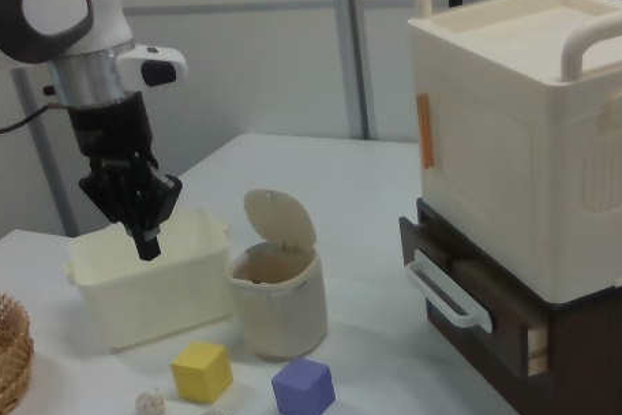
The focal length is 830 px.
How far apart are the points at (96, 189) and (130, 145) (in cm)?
9.2
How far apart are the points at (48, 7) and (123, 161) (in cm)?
18.5
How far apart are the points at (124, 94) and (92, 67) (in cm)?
4.7
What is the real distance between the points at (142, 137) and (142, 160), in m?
0.023
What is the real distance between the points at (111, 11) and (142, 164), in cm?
14.7
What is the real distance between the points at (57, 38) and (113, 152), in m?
0.137
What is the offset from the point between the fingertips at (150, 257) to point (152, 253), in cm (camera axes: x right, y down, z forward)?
0.5, -0.3, -1.5
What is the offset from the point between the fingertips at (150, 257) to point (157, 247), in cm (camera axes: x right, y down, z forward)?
1.0, -1.0, -1.1
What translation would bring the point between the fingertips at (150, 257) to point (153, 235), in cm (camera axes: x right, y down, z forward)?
0.7, -2.2, -1.9
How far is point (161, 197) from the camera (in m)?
0.846
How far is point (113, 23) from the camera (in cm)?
78.0
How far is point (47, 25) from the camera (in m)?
0.696
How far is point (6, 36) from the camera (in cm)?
67.9
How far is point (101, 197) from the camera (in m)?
0.898
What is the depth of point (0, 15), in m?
0.670
